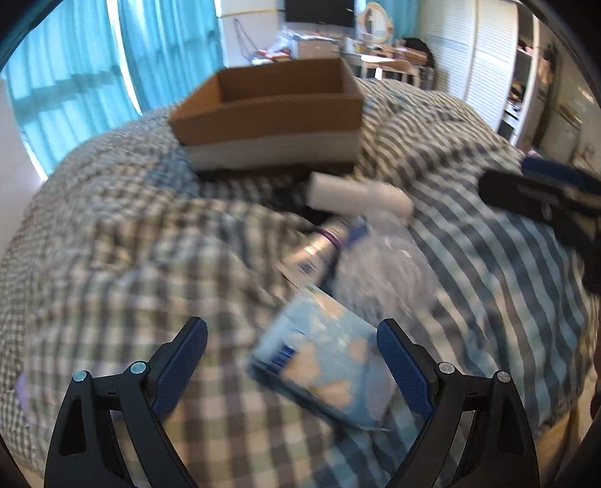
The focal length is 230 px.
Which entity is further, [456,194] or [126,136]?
[126,136]

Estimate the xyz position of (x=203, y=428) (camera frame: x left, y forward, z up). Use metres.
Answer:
(0.037, 0.072, -0.071)

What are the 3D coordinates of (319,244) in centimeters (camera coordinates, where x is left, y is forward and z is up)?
(-2.3, 19.0, 1.1)

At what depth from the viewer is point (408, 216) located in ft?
0.656

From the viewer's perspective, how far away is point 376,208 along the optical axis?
0.637 feet

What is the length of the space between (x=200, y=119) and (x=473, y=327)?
29.6cm

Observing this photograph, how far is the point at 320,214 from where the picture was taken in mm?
209

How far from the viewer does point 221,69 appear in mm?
282

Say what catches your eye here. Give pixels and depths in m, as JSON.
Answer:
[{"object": "pale blue tissue pack", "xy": [322, 360], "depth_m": 0.100}, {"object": "checked duvet", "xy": [94, 244], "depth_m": 0.128}]

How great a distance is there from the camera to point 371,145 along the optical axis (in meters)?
0.290

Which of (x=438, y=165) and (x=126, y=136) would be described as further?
(x=126, y=136)

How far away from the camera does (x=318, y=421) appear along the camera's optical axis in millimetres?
90

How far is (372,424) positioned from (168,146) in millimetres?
442

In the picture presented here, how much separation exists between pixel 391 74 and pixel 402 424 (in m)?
2.809

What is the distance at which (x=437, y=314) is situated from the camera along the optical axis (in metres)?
0.121

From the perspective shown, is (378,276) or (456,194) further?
(456,194)

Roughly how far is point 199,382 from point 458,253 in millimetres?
178

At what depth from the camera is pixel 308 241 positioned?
192 millimetres
